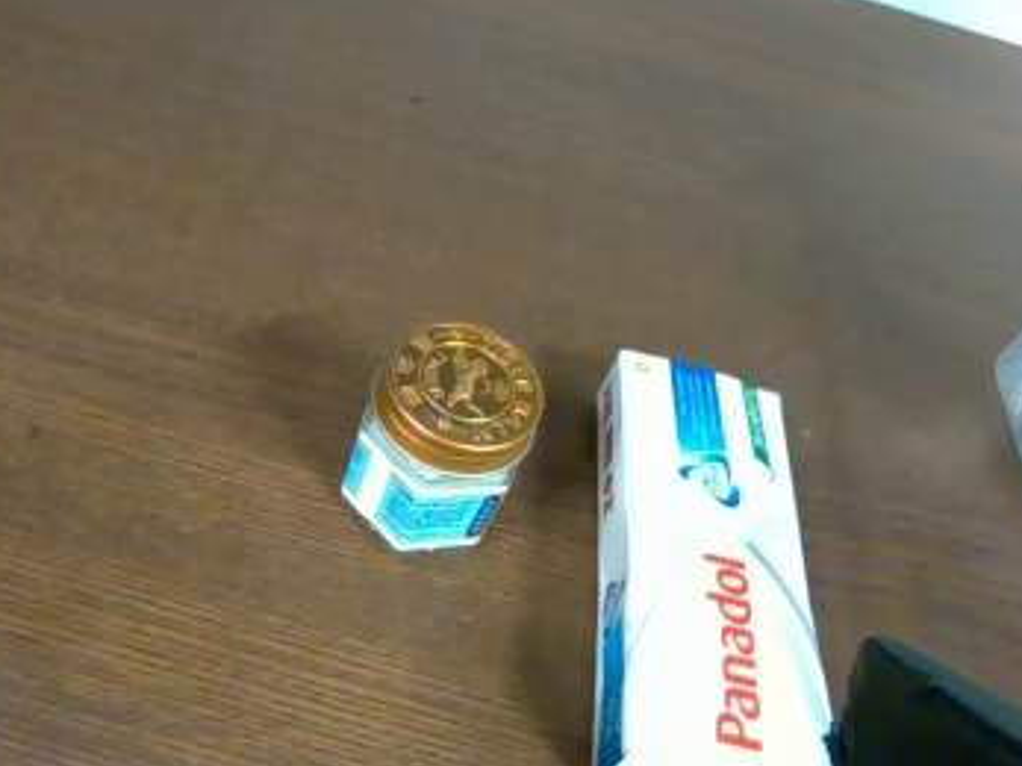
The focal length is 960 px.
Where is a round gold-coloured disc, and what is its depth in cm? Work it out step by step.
Location: (460, 387)
Edge pixels: (389, 362), (531, 433)
Size in pixels = sqrt((531 - 389)^2 + (433 - 362)^2) = 159 px
Actual size: about 3.7 cm
Distance = focal length * actual size / size in pixels = 960 * 3.7 / 159 = 22.3 cm
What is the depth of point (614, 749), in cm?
21.1
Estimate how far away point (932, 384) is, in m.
0.343
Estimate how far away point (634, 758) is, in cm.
20.5
